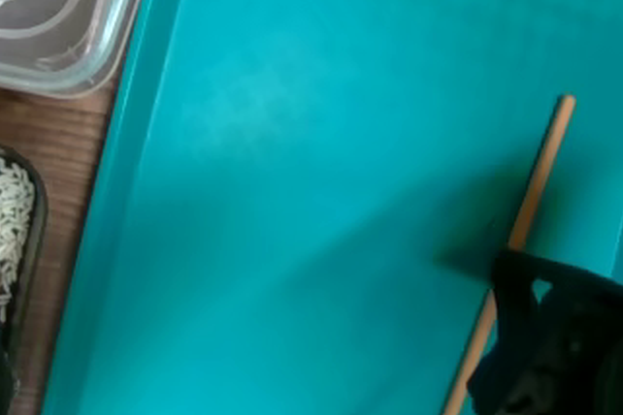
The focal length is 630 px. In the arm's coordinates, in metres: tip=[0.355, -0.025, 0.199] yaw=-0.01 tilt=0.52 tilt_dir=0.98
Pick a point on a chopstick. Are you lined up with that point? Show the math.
Chopstick: at (552, 140)
Where the gripper would land: (176, 203)
Offset right in the image ≈ 0.201 m
Offset up in the image ≈ 0.030 m
Image right, in the arm's axes = (cos(yaw), sin(yaw)) = (cos(-0.01), sin(-0.01)) = (1.000, -0.010)
Image up, in the arm's axes = (-sin(yaw), cos(yaw)) = (0.010, 1.000)
Move = offset right · image right + offset up · image up = 0.201 · (1.000, -0.010) + 0.030 · (0.010, 1.000) = (0.201, 0.028) m
Target = tip + move = (0.355, -0.025) + (0.201, 0.028) = (0.556, 0.003) m
Distance to move = √(0.201² + 0.028²) = 0.203 m
Lined up (within 0.02 m)? 0.203 ≥ 0.02, so no
